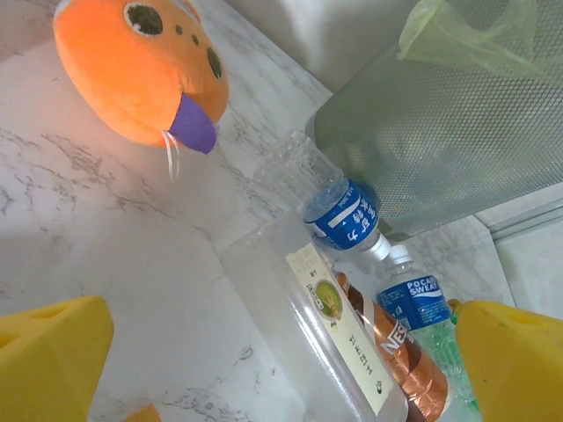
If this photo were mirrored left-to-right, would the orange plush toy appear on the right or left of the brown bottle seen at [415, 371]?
right
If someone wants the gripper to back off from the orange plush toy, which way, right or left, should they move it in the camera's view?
right
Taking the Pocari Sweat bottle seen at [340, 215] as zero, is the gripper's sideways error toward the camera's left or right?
left
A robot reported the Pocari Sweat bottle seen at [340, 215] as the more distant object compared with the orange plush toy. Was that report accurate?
yes
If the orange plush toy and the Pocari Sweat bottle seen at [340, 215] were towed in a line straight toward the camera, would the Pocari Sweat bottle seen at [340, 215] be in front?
no
